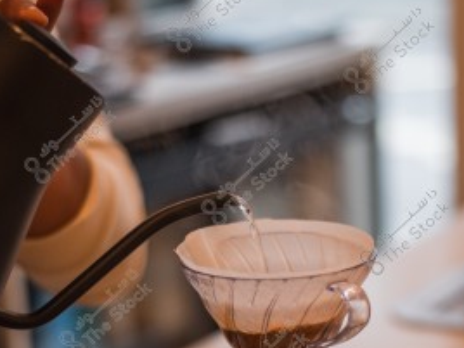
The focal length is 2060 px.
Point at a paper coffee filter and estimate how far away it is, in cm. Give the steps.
Pixel: (276, 274)
Edge pixels: (187, 277), (369, 265)
Apparent size = sqrt((369 - 187)^2 + (277 - 265)^2) = 182 px
True size ≈ 10.7 cm
Depth = focal length * true size / apparent size = 2060 * 10.7 / 182 = 121.1 cm
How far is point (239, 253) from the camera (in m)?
1.288
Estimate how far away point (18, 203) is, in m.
1.090
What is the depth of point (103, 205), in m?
1.585
